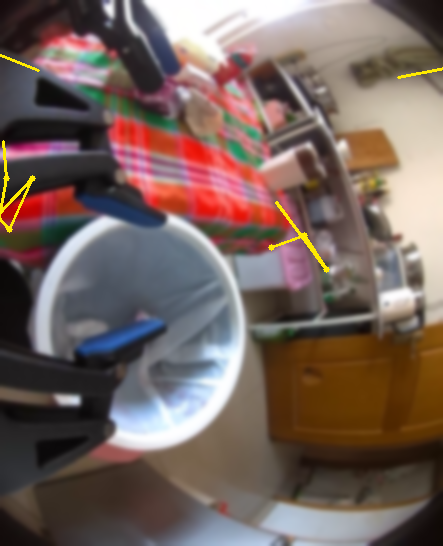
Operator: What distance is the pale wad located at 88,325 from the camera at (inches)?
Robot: Around 10.0 inches
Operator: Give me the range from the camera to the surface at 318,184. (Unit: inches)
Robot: Around 43.7 inches
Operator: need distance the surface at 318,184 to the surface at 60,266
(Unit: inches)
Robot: Around 53.5 inches
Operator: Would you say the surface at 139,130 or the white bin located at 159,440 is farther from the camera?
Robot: The surface at 139,130
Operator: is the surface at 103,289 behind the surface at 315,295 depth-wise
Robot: No
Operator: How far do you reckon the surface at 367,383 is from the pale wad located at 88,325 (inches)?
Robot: Around 48.7 inches
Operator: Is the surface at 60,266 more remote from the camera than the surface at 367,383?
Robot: No
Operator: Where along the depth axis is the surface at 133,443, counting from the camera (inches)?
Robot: Around 5.0 inches
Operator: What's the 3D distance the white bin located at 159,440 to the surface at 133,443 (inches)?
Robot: Around 1.2 inches
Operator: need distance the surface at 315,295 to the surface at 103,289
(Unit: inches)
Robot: Around 50.6 inches
